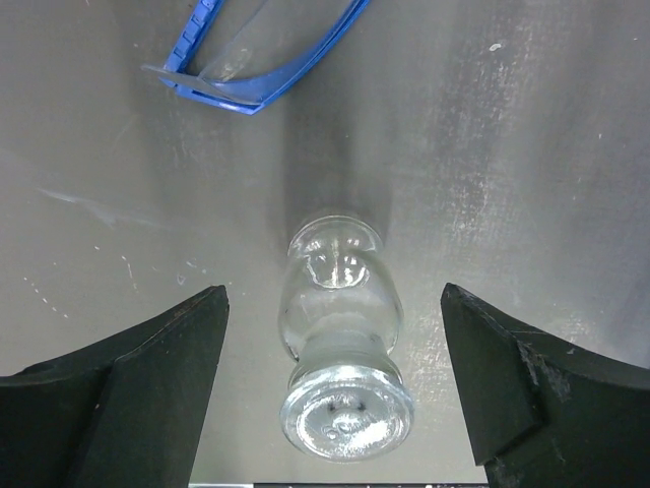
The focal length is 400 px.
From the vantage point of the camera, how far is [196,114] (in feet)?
0.504

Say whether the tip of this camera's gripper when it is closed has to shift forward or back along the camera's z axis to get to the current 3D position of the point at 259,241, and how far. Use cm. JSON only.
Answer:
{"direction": "forward", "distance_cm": 3.4}

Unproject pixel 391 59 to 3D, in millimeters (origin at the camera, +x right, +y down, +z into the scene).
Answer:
(23, -68, 145)

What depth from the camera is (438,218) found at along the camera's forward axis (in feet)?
0.587

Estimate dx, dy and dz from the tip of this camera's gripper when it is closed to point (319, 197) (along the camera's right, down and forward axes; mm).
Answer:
(-6, -39, 23)

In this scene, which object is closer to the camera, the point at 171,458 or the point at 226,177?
the point at 171,458

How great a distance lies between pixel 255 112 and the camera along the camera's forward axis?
0.483ft

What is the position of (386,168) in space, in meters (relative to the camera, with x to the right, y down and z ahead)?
(0.024, -0.032, 0.167)

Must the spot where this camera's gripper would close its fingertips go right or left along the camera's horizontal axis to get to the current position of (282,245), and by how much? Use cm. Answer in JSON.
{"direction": "left", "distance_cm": 2.3}

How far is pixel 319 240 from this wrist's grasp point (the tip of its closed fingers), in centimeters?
3.7

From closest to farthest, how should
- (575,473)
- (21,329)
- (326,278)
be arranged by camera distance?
1. (575,473)
2. (326,278)
3. (21,329)

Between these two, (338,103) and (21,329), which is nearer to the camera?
(338,103)

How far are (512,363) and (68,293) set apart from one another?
0.202m

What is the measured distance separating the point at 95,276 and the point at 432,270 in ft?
0.535

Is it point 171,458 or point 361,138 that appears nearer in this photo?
point 171,458

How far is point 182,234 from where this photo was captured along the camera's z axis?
7.09 inches

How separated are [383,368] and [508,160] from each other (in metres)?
0.109

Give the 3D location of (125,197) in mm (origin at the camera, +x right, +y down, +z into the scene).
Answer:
(-88, -20, 170)

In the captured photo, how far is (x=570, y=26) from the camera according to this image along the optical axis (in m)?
0.141

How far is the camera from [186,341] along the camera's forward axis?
0.110 m

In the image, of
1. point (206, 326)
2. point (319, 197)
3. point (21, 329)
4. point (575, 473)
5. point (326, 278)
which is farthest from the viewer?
point (21, 329)

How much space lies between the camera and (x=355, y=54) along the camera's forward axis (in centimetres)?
14.4

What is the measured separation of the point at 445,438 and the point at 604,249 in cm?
15.5

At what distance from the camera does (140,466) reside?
3.37 inches

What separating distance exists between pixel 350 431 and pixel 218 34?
13.8 cm

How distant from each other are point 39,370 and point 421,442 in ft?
0.810

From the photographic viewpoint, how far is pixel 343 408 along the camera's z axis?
0.354 ft
